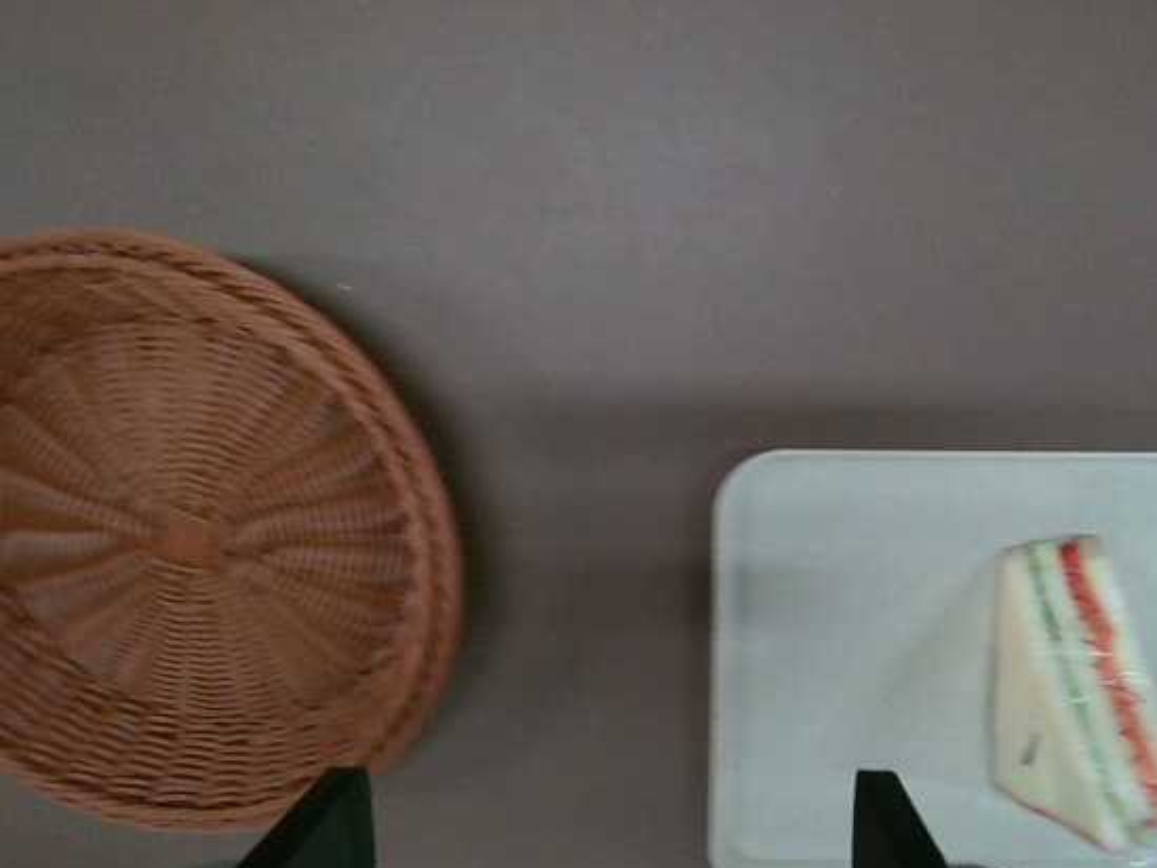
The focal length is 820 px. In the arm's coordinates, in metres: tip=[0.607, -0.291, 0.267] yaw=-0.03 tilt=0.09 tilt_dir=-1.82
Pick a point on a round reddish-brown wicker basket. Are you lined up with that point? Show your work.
Round reddish-brown wicker basket: at (188, 527)
Spot straight below the gripper: (662, 491)
Offset right in the image ≈ -0.243 m
Offset up in the image ≈ -0.015 m
Image right, in the arm's axes = (cos(yaw), sin(yaw)) = (cos(-0.03), sin(-0.03)) = (1.000, -0.030)
Image up, in the arm's axes = (-sin(yaw), cos(yaw)) = (0.030, 1.000)
Move = offset right × image right + offset up × image up = -0.243 × (1.000, -0.030) + (-0.015) × (0.030, 1.000) = (-0.243, -0.008) m
New position = tip + move = (0.607, -0.291) + (-0.243, -0.008) = (0.364, -0.299) m
Distance to move = √((-0.243)² + (-0.008)²) = 0.243 m
Lined up (within 0.02 m)? 0.243 ≥ 0.02, so no
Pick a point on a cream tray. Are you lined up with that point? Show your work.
Cream tray: at (844, 630)
Spot straight below the gripper: (662, 491)
Offset right in the image ≈ 0.095 m
Offset up in the image ≈ -0.078 m
Image right, in the arm's axes = (cos(yaw), sin(yaw)) = (cos(-0.03), sin(-0.03)) = (1.000, -0.030)
Image up, in the arm's axes = (-sin(yaw), cos(yaw)) = (0.030, 1.000)
Move = offset right × image right + offset up × image up = 0.095 × (1.000, -0.030) + (-0.078) × (0.030, 1.000) = (0.093, -0.081) m
New position = tip + move = (0.607, -0.291) + (0.093, -0.081) = (0.700, -0.372) m
Distance to move = √(0.093² + (-0.081)²) = 0.123 m
Lined up (within 0.02 m)? 0.123 ≥ 0.02, so no
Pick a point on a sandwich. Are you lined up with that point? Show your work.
Sandwich: at (1086, 696)
Spot straight below the gripper: (662, 491)
Offset right in the image ≈ 0.199 m
Offset up in the image ≈ -0.086 m
Image right, in the arm's axes = (cos(yaw), sin(yaw)) = (cos(-0.03), sin(-0.03)) = (1.000, -0.030)
Image up, in the arm's axes = (-sin(yaw), cos(yaw)) = (0.030, 1.000)
Move = offset right × image right + offset up × image up = 0.199 × (1.000, -0.030) + (-0.086) × (0.030, 1.000) = (0.196, -0.092) m
New position = tip + move = (0.607, -0.291) + (0.196, -0.092) = (0.803, -0.383) m
Distance to move = √(0.196² + (-0.092)²) = 0.217 m
Lined up (within 0.02 m)? 0.217 ≥ 0.02, so no
